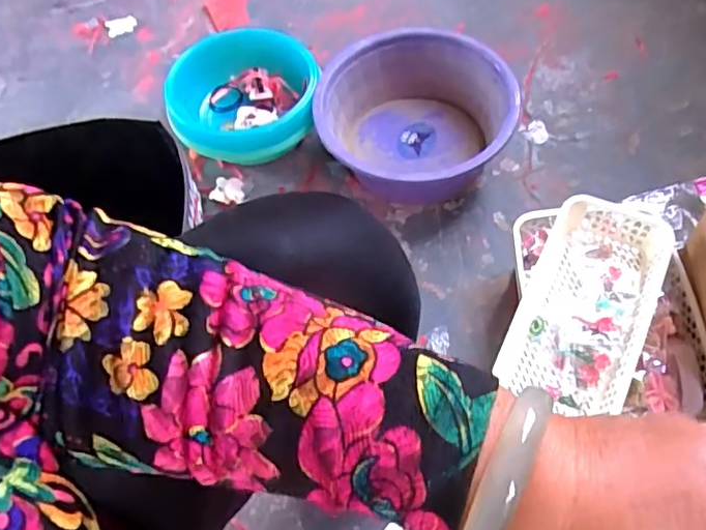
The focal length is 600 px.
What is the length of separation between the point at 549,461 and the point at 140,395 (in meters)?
0.155

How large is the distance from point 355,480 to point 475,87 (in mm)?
834

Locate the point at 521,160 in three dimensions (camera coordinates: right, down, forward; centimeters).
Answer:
(26.9, -16.6, 94.6)

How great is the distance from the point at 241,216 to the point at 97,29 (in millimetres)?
1122

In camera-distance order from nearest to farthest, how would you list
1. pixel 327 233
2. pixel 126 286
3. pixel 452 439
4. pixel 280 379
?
1. pixel 452 439
2. pixel 280 379
3. pixel 126 286
4. pixel 327 233

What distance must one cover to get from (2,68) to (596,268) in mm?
1185

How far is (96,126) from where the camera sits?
0.829 m

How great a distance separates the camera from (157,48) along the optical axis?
3.945ft

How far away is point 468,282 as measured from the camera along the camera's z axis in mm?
826

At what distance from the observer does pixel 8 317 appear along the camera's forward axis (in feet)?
0.716

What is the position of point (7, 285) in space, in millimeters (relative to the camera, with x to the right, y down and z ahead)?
(-122, 7, 218)

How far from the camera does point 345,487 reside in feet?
0.697

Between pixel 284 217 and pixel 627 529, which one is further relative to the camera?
pixel 284 217

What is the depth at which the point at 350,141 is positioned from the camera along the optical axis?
39.10 inches

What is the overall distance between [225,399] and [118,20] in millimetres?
1247

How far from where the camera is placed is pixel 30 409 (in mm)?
247

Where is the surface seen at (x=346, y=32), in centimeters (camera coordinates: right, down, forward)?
(-1.1, -42.9, 112.6)

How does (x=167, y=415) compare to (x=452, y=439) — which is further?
(x=167, y=415)

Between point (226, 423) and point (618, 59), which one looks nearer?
point (226, 423)

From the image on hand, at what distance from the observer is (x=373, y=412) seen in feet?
0.688

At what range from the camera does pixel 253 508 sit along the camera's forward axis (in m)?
0.715

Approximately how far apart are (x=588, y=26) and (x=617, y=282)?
576 millimetres

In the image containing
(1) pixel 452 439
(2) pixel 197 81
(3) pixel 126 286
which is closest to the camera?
(1) pixel 452 439
